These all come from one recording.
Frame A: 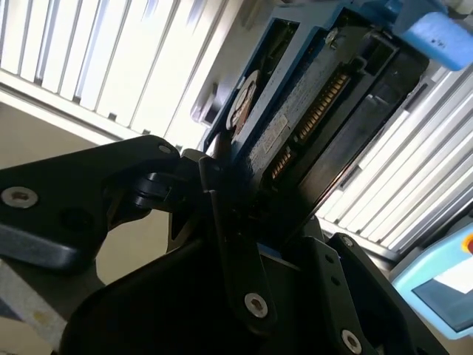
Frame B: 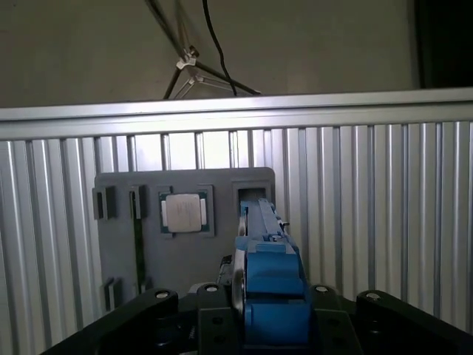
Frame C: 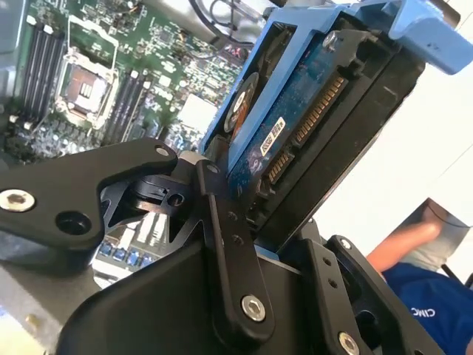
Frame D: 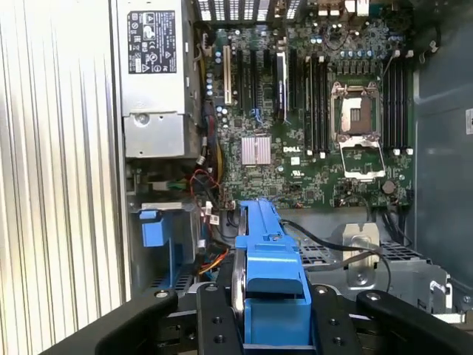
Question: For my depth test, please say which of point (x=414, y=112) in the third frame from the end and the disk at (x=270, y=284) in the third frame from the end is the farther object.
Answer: point (x=414, y=112) in the third frame from the end

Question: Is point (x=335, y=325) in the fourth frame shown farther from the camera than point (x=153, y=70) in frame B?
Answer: no

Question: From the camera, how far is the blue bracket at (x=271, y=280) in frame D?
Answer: 0.099 metres

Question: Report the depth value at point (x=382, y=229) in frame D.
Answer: 0.488 metres

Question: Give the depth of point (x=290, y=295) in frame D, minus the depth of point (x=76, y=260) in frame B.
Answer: -0.244 metres

